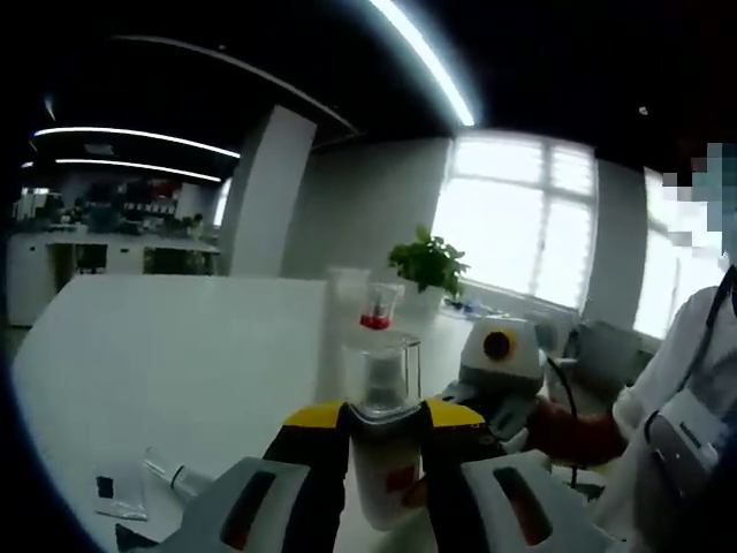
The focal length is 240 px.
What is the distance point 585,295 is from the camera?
1695 mm

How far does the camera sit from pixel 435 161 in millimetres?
2449

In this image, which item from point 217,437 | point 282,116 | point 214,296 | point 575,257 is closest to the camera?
point 217,437

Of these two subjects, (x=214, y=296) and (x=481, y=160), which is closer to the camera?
(x=214, y=296)

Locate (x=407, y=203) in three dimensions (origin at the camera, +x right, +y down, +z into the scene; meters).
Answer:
(0.312, -0.995, 2.651)

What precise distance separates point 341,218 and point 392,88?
1.80 m

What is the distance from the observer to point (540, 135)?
1830 mm

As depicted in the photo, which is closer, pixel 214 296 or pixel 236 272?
pixel 214 296

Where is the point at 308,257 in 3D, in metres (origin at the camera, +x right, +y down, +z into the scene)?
(-1.047, -0.484, 3.442)

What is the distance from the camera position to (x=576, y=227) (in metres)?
1.74

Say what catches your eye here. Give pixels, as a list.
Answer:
- white table (173, 356)
- clear-capped bottle (384, 444)
- white coat (679, 351)

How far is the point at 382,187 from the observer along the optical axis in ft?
9.20

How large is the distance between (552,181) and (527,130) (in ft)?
2.21

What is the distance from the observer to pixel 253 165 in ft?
7.20

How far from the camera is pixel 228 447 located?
0.527ft

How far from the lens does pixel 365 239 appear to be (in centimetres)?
293.1

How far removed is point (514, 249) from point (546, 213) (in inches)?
20.58

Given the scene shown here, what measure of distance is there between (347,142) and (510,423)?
12.259ft
